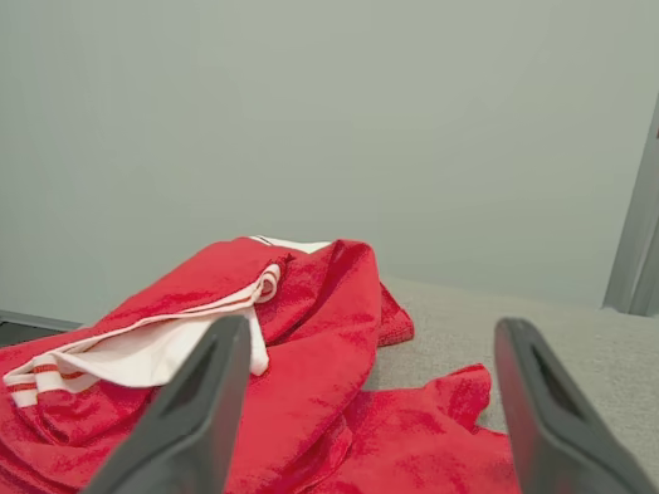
Which one is more in the foreground, the spot at pixel column 609, row 123 or the spot at pixel column 431, row 464?
[a] the spot at pixel column 609, row 123
[b] the spot at pixel column 431, row 464
-> [b]
Which lies at a shorter distance from the camera: the spot at pixel column 493, row 282 or the spot at pixel column 609, row 30?
[a] the spot at pixel column 493, row 282
[b] the spot at pixel column 609, row 30
-> [b]
Can you measure the spot at pixel column 393, row 47 to the spot at pixel column 609, row 123?
[a] 276 millimeters
[b] 387 millimeters
-> [a]
What distance is the spot at pixel column 645, row 28 from the camera at?
[a] 252 millimeters
[b] 701 millimeters
[c] 420 millimeters
-> [b]
